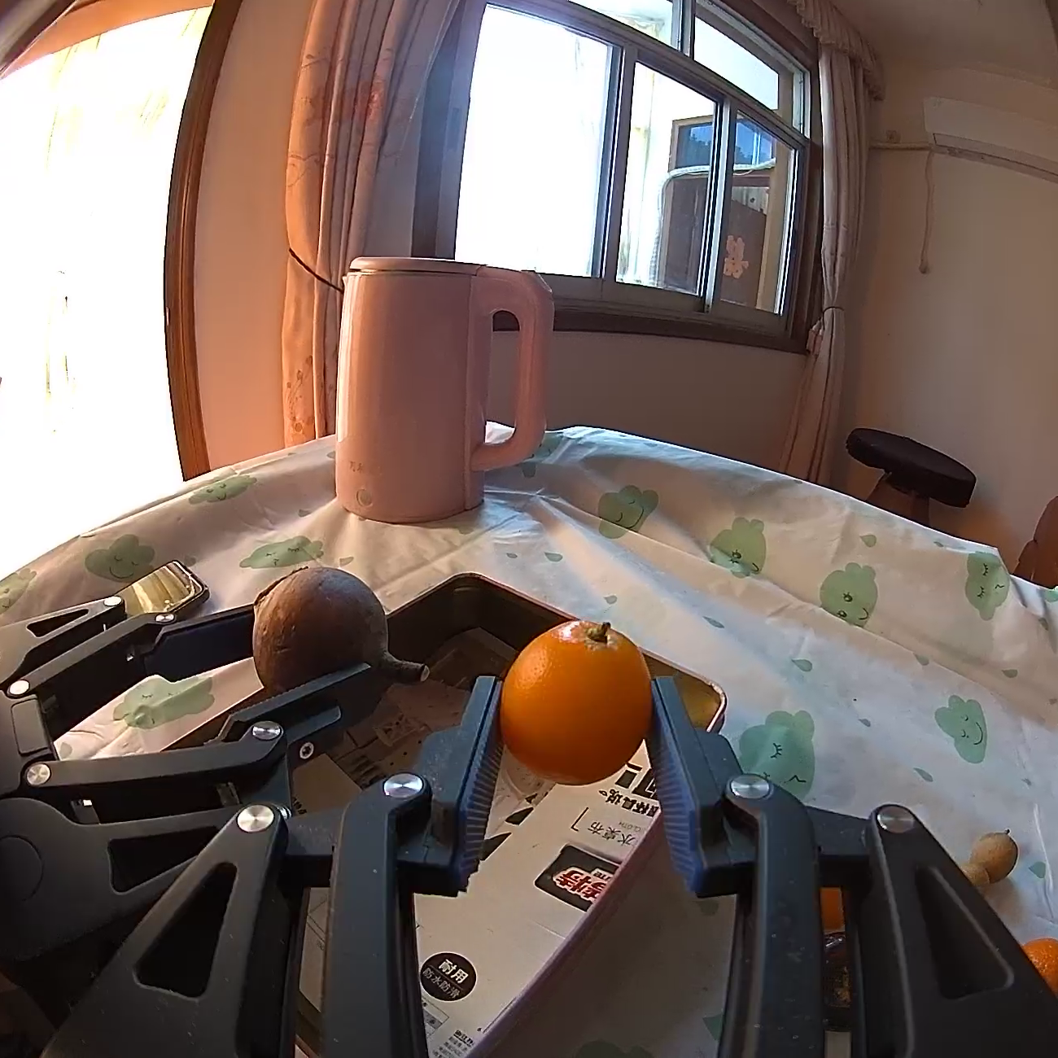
**Question:** Work out how far the pink kettle at (x=413, y=453) is from the camera's viewpoint. I need it in metres. Round it.
**Answer:** 0.38

**Question:** I'd like to know the width of the orange at (x=575, y=692). I need it in metres. Round it.
**Answer:** 0.03

**Question:** what is distance of the brown fruit at (x=318, y=622) to the camera
I need it in metres. Round it.
**Answer:** 0.13

